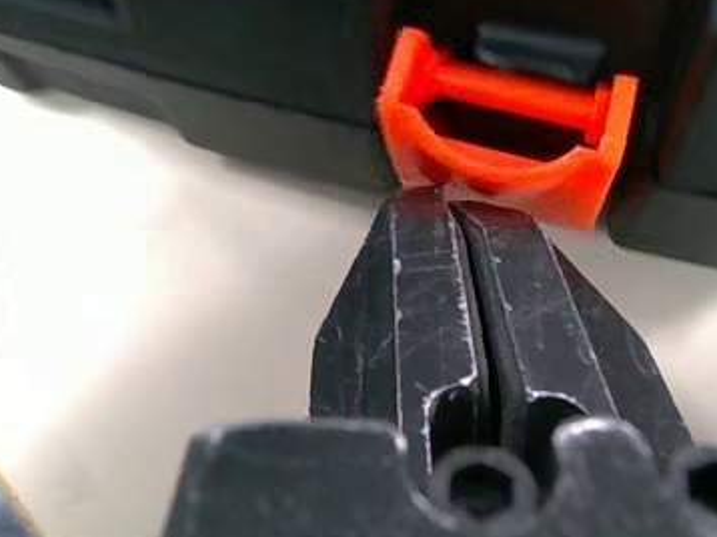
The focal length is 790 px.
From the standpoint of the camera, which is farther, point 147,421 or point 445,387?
point 147,421

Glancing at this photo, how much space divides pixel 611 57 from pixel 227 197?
0.240 feet

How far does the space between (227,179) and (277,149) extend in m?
0.018

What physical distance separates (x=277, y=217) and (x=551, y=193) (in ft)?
0.196

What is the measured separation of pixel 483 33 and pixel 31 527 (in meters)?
0.099

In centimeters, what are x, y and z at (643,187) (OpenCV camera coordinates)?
(3.7, -1.1, 10.0)

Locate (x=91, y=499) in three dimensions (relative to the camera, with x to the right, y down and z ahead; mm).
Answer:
(-39, 34, 122)

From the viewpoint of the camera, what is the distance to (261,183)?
0.139 metres

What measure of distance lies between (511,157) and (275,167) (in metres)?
0.054

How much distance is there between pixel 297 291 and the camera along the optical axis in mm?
129

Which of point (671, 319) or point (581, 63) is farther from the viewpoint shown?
point (671, 319)

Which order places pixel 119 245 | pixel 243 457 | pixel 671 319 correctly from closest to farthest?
1. pixel 243 457
2. pixel 671 319
3. pixel 119 245

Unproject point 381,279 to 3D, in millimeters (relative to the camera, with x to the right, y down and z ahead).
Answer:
(2, 1, 74)

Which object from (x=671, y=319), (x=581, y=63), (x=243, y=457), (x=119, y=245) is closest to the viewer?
(x=243, y=457)

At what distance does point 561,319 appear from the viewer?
6.8 centimetres

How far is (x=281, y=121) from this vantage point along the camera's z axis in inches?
4.56

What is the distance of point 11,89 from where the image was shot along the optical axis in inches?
6.03

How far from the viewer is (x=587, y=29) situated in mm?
88

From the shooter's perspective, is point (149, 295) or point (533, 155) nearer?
point (533, 155)

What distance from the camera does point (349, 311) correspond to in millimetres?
72

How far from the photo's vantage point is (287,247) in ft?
0.437

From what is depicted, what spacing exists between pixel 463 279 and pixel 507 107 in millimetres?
27

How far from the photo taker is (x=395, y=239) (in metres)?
0.081
